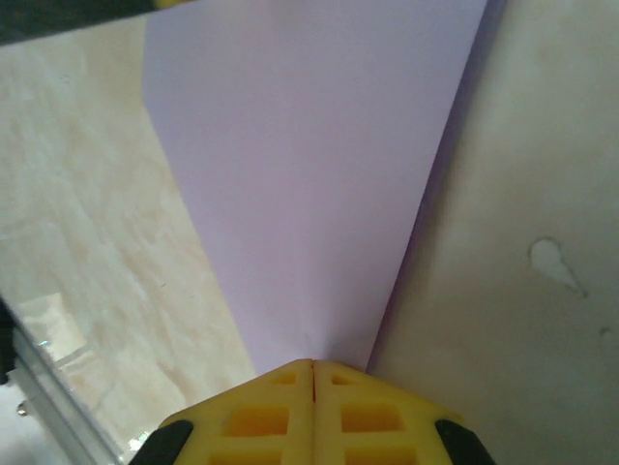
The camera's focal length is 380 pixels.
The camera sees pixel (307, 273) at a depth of 0.099 meters.
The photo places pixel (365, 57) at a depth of 0.078 meters.
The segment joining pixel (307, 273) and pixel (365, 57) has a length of 0.052 meters.
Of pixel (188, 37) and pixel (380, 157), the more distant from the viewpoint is pixel (188, 37).
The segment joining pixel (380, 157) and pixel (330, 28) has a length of 0.029 meters.
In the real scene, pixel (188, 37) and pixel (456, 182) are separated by 0.084 meters, point to point.
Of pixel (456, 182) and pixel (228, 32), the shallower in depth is pixel (456, 182).
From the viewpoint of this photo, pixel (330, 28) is 0.081 meters away.
